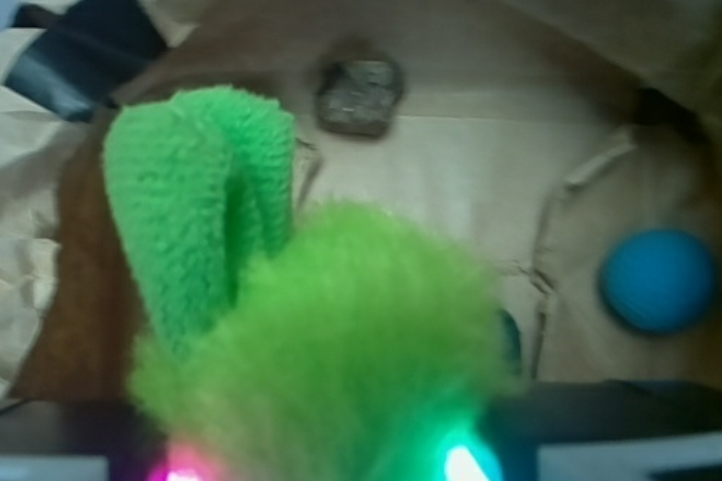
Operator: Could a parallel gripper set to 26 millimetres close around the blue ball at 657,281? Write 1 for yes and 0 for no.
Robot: 0
